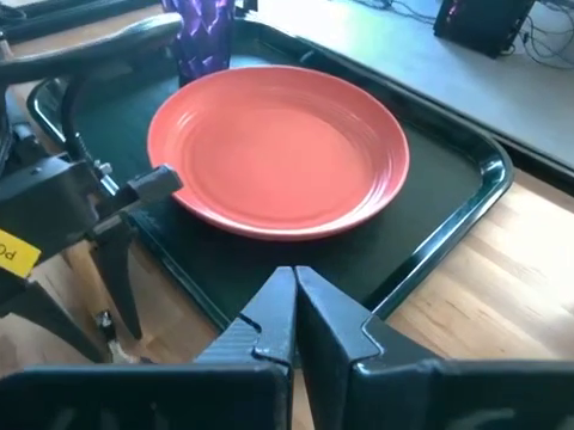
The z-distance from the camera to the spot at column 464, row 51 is 102.5 in.
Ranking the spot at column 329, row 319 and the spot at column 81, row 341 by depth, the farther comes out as the spot at column 81, row 341.
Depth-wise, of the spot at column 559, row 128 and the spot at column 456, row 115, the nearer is the spot at column 456, row 115.
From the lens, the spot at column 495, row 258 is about 13.8 in away.
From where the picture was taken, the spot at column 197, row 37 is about 17.7 in away.
